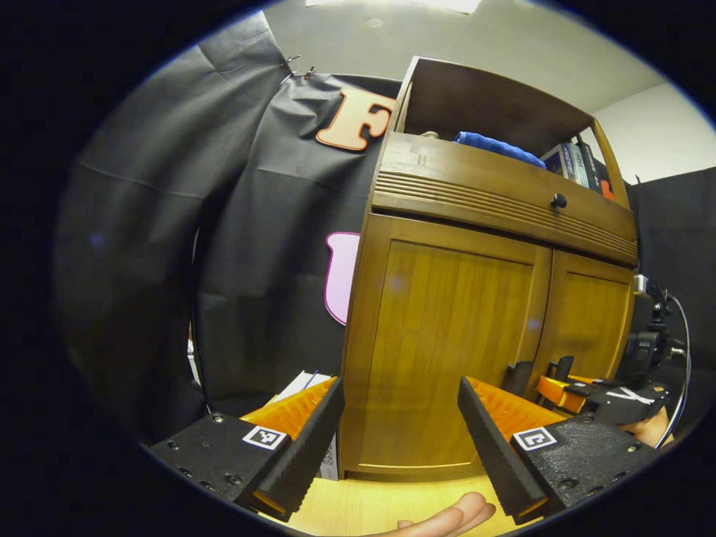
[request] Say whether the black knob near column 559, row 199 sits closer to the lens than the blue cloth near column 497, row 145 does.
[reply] Yes
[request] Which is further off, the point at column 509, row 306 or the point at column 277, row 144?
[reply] The point at column 277, row 144
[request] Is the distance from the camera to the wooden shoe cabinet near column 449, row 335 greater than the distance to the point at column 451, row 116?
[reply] No
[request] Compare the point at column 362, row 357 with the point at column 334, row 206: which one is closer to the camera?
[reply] The point at column 362, row 357
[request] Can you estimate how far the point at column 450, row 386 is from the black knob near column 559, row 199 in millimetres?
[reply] Approx. 343 millimeters
